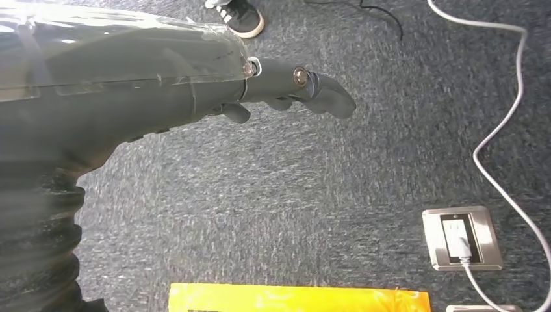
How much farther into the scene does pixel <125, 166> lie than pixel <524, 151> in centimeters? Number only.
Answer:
34.8
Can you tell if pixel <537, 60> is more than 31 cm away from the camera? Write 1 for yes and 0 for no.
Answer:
1
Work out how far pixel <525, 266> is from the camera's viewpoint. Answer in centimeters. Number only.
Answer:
48.3
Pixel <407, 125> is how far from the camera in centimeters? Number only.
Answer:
62.5
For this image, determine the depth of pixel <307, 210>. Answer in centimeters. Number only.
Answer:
64.4
